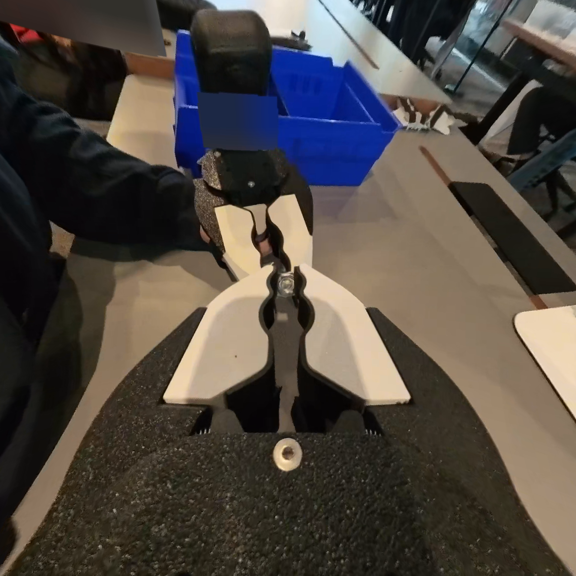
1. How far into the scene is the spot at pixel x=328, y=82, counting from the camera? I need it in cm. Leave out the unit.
43.5
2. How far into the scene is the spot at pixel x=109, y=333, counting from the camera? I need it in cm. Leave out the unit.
22.2
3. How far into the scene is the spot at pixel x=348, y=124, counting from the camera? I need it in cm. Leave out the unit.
30.1
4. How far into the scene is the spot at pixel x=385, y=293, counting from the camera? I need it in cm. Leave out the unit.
30.5
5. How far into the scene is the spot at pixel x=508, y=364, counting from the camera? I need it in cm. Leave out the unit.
28.5
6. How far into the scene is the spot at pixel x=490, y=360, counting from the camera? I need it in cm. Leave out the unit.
28.3
